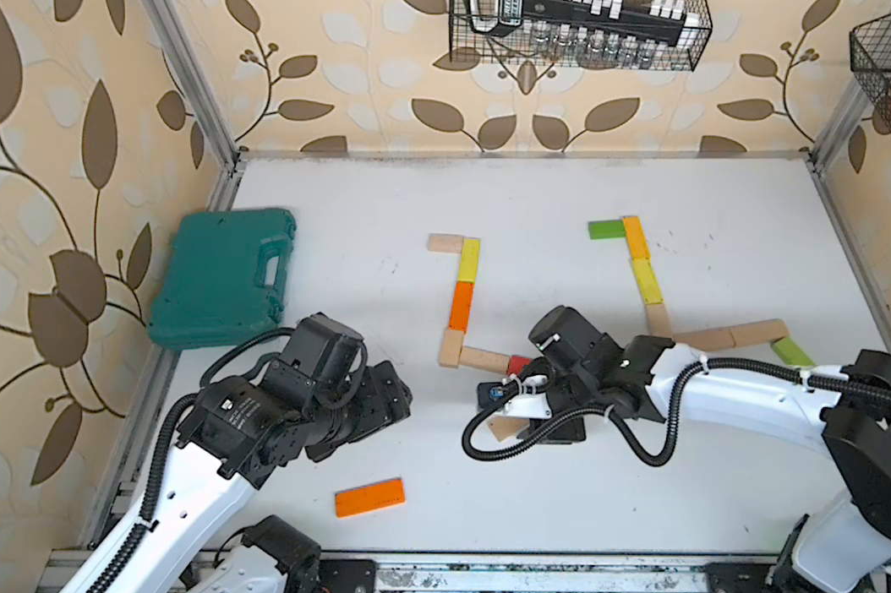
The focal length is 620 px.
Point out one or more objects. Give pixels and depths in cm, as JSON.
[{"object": "orange-yellow block", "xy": [634, 229], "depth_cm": 110.1}, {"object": "orange block upright", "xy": [459, 314], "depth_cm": 100.6}, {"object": "orange block", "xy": [388, 493], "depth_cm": 83.0}]
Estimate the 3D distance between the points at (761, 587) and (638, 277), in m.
0.46
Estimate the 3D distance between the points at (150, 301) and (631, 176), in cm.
86.7
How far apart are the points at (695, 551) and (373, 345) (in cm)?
53.0
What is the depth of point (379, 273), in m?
1.06
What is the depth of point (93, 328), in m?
0.86
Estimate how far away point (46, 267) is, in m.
0.78
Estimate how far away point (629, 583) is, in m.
0.77
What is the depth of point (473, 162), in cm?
123.0
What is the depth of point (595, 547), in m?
0.79
